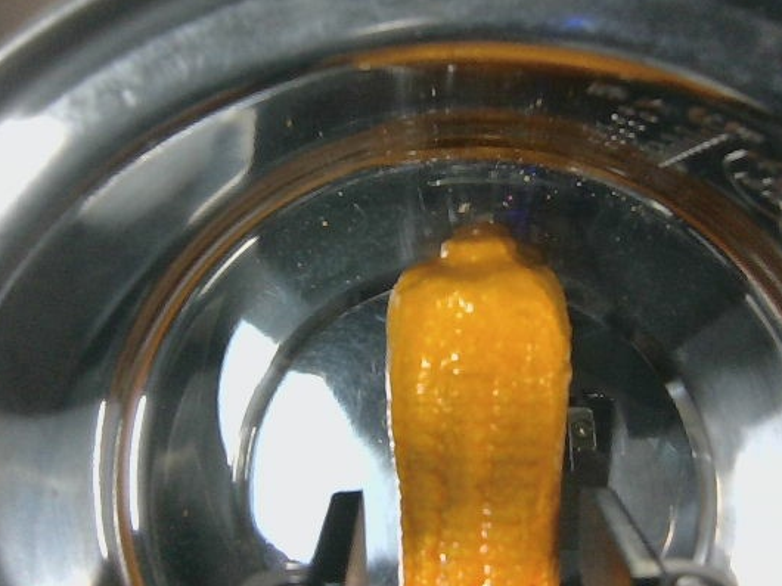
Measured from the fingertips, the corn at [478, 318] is 5.4 cm away.
